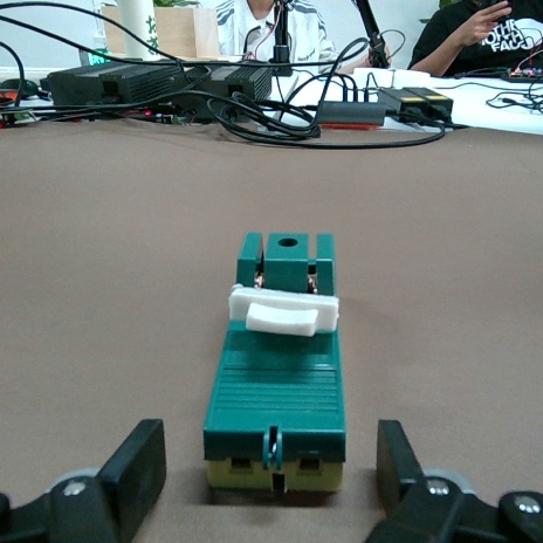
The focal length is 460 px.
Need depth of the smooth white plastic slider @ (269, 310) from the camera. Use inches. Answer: 6 in
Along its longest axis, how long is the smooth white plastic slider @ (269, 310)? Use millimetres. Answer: 38 mm
